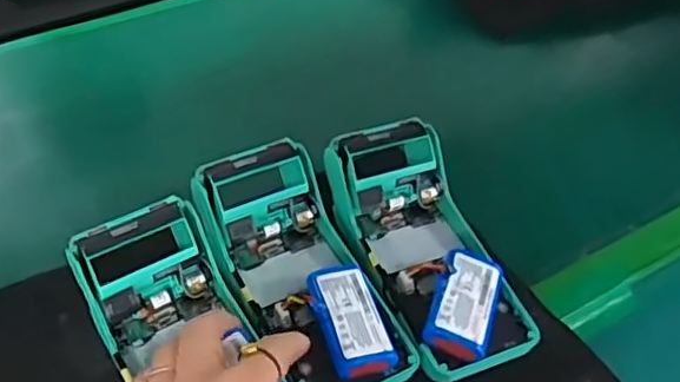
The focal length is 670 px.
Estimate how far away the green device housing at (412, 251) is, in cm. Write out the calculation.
Edges: (359, 130), (485, 370)
True span: about 17.4 cm
Span in pixels = sqrt((485 - 359)^2 + (370 - 130)^2) = 271 px
Depth = focal length * true span / span in pixels = 670 * 17.4 / 271 = 43.0 cm
